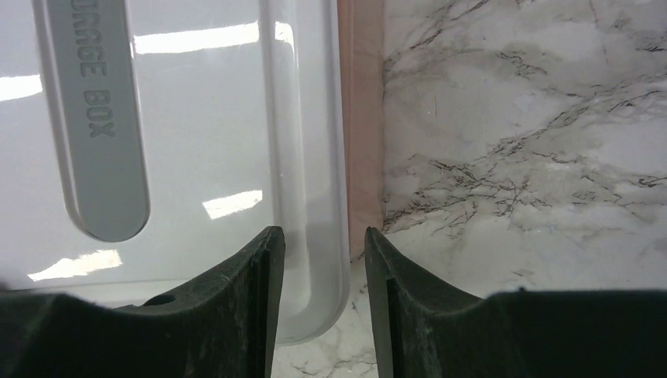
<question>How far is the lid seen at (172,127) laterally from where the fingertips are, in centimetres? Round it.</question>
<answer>7cm left</answer>
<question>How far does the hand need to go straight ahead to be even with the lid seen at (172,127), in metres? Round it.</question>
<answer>0.04m</answer>
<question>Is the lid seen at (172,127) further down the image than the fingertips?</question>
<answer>no</answer>
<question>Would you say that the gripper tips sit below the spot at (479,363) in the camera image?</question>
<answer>no</answer>
